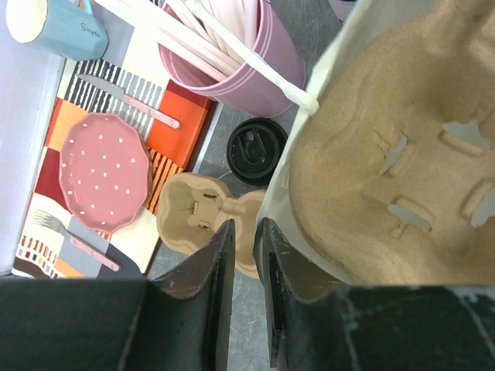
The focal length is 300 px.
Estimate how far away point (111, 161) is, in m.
0.494
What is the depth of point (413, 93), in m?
0.140
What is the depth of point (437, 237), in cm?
13.9
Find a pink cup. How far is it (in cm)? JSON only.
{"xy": [246, 90], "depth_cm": 28.5}
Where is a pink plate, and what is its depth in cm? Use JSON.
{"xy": [105, 166], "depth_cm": 50.0}
